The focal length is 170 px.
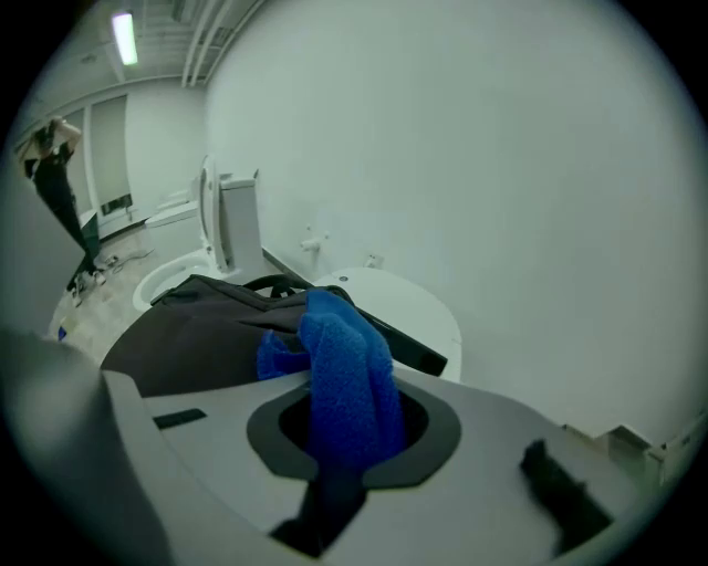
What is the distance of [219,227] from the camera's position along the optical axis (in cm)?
44.6

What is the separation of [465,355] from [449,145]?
74.7 centimetres

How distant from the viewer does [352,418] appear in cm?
6.5

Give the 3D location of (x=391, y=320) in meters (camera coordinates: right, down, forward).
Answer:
(0.067, 0.072, 0.324)

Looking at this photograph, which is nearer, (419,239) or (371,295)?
(371,295)

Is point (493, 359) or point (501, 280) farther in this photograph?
point (493, 359)

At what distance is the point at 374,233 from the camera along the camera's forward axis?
0.635m

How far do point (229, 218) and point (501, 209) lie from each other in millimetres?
833

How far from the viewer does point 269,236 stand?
1147 millimetres

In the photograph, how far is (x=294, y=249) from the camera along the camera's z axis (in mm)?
1004

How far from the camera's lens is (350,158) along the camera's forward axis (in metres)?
0.557

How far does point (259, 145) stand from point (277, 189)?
41.3cm

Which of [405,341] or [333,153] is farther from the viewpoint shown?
[333,153]

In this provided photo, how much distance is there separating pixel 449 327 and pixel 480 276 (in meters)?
0.247

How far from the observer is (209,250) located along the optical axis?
0.634m

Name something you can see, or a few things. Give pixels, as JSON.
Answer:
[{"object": "backpack", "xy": [189, 344]}, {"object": "cloth", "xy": [349, 360]}]

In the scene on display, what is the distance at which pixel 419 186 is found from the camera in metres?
0.460

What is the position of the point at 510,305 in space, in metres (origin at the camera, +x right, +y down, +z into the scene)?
(0.484, 0.068, 0.415)
